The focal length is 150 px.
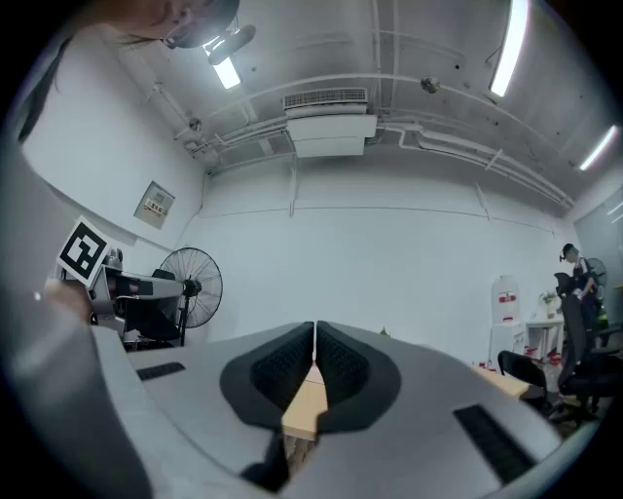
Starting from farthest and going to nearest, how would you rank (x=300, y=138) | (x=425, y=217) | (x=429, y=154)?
1. (x=429, y=154)
2. (x=300, y=138)
3. (x=425, y=217)

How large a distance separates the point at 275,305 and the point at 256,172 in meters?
2.043

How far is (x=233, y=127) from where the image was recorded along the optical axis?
5.128 ft

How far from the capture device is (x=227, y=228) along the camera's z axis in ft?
6.097

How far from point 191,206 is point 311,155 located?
2101 millimetres

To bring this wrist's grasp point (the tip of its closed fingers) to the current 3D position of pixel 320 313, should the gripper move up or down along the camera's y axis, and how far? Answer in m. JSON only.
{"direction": "down", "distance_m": 0.542}

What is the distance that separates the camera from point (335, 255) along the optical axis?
57.16 inches

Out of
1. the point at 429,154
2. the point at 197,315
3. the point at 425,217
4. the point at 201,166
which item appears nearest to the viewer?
the point at 197,315

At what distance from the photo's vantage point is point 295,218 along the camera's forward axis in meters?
1.687

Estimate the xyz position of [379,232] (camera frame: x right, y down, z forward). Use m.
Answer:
(0.673, -0.172, 1.443)

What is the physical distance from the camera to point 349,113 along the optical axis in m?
1.217

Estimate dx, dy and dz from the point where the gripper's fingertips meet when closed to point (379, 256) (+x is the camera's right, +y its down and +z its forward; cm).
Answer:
(64.1, 2.3, 125.6)

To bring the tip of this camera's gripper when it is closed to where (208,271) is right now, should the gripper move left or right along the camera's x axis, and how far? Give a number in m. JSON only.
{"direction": "left", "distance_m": 1.037}

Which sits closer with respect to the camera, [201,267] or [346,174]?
[201,267]

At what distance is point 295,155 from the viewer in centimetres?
193.6

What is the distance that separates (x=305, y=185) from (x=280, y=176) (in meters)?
0.448

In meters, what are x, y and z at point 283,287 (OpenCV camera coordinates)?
(-0.306, 0.393, 1.439)

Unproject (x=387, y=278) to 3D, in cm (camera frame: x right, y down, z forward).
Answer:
(69.2, 27.4, 128.1)

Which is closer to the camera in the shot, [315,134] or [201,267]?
[201,267]

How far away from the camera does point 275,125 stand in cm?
155.9

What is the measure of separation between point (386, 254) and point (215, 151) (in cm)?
285.8

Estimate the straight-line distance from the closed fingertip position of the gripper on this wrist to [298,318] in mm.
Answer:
1358

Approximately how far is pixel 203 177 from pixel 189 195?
0.457 meters

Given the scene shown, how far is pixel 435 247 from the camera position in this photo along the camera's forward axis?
4.173ft

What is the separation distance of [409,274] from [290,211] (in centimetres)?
145.4

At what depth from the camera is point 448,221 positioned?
1321 millimetres
